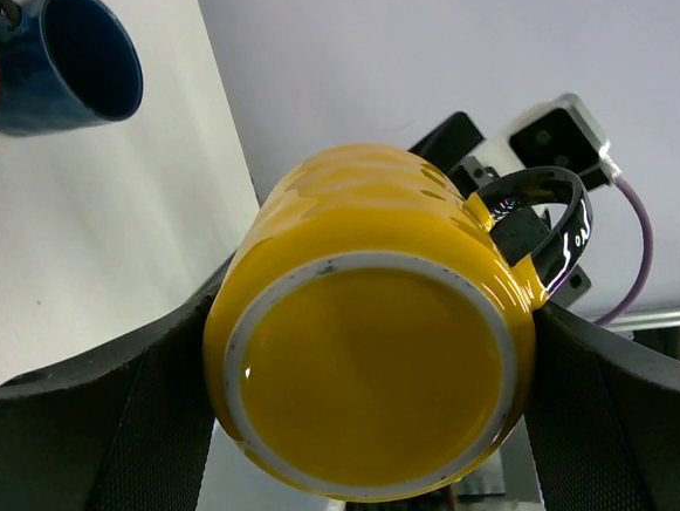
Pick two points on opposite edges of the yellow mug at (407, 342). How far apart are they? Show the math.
Physical size: about 7.2 cm
Edge pixels: (229, 269), (527, 391)
Size in the image = sqrt((527 - 229)^2 + (391 - 269)^2) = 322 px
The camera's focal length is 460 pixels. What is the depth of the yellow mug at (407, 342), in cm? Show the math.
Depth = focal length * physical size / size in the image = 460 * 7.2 / 322 = 10.3 cm
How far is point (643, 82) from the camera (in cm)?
66.1
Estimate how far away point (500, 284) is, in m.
0.096
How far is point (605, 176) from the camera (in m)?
0.255
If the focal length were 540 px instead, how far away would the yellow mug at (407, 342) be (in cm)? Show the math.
Depth = focal length * physical size / size in the image = 540 * 7.2 / 322 = 12.1 cm
